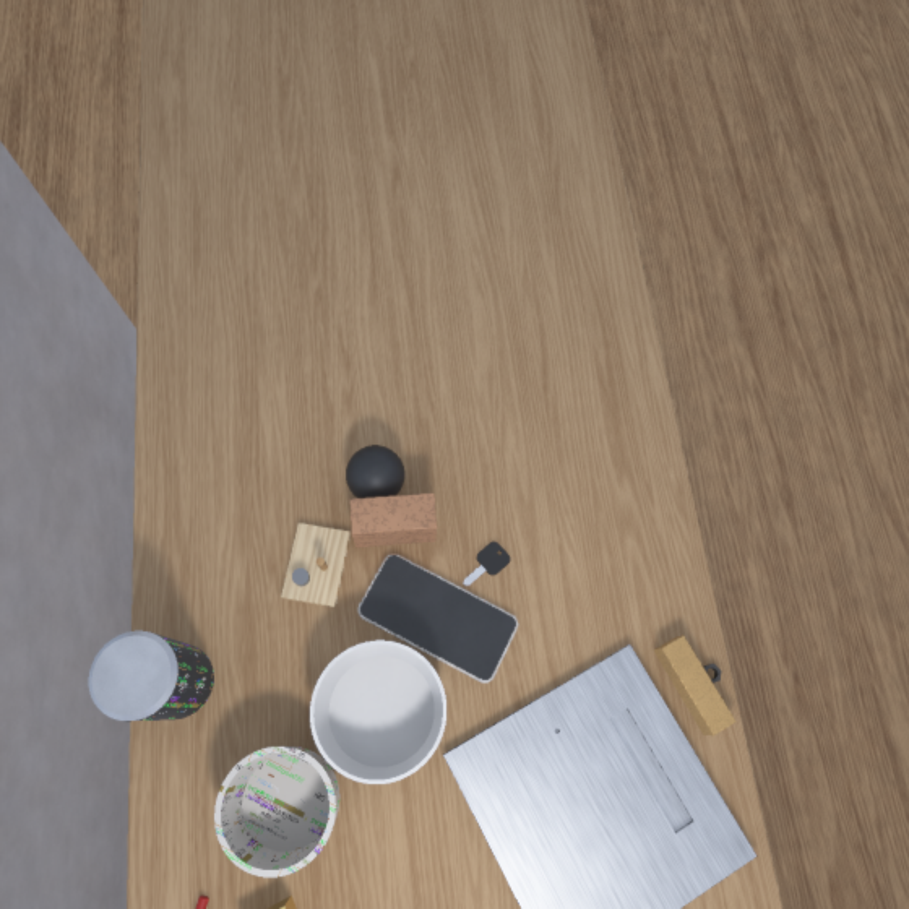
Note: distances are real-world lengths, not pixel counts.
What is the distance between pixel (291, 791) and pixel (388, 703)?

10.9 centimetres

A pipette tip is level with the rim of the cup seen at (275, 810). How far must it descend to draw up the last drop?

6.5 centimetres

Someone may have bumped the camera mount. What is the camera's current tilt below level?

71 deg

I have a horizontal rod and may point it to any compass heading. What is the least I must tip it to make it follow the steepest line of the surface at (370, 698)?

0 deg

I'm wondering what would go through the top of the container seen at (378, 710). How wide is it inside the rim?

10.6 centimetres

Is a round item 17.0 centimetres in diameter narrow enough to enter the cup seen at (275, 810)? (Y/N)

N

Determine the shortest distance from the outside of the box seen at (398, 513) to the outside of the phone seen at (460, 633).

1.0 centimetres

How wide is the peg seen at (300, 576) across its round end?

1.5 centimetres

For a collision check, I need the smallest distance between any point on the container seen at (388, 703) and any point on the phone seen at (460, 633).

1.2 centimetres

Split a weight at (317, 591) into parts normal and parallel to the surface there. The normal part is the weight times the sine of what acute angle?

89 deg

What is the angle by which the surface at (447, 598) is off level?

0 deg

